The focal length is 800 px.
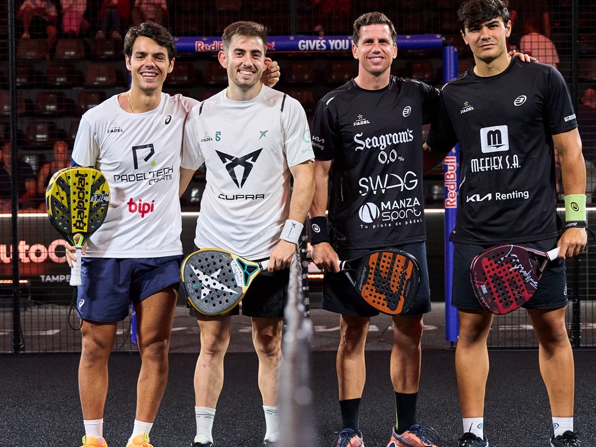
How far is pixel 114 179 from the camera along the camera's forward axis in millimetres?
3191

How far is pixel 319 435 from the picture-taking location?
352 centimetres

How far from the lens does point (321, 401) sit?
419 cm

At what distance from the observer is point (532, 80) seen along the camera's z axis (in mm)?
3080

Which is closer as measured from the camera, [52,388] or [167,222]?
[167,222]

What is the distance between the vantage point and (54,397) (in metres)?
4.36

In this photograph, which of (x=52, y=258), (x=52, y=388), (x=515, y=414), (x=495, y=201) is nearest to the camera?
(x=495, y=201)

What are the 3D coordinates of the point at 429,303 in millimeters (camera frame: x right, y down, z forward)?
(532, 325, 3253)

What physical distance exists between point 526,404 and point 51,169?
19.1 ft

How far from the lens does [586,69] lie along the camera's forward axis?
30.4 feet

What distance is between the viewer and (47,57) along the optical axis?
9.27m

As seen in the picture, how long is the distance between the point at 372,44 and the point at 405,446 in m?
1.61

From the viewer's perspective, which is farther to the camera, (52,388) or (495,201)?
(52,388)

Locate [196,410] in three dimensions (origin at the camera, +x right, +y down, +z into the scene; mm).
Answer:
(-395, 724, 3104)

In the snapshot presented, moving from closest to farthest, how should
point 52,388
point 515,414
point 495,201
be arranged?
point 495,201, point 515,414, point 52,388

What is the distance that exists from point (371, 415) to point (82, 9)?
725 cm

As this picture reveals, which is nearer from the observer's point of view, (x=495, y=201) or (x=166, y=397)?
(x=495, y=201)

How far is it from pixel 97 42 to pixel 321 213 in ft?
21.7

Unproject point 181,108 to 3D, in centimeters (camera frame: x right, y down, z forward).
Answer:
(-47, -47, 329)

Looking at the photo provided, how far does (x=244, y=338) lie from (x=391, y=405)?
245cm

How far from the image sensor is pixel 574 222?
306 centimetres

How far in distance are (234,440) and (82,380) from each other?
0.73 metres

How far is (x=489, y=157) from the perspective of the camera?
3111 millimetres
